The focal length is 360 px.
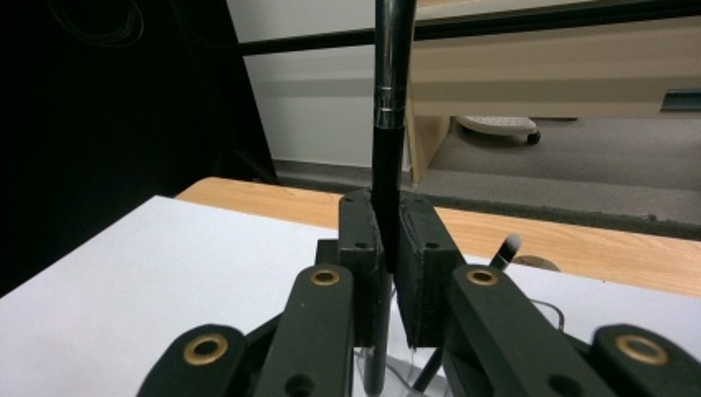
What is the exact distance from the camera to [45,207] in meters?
1.057

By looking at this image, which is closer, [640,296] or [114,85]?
[640,296]

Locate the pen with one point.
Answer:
[389,124]

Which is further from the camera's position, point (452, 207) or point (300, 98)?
point (300, 98)

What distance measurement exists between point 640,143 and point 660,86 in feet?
2.078

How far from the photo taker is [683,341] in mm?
249

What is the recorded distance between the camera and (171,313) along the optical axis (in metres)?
0.357

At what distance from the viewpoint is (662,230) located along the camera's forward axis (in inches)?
45.23

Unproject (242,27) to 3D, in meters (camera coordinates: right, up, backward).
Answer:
(-0.434, 0.689, -1.444)

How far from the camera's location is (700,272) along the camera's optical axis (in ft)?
1.028

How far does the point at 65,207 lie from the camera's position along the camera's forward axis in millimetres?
1101

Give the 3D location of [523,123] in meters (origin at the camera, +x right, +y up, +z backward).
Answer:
(0.825, 0.355, -1.701)

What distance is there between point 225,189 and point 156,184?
0.934 meters

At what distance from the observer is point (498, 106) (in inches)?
51.88

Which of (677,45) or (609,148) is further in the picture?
(609,148)

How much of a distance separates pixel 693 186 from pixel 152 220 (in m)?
1.717

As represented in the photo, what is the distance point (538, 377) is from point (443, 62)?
4.567 feet

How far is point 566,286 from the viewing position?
0.987 feet
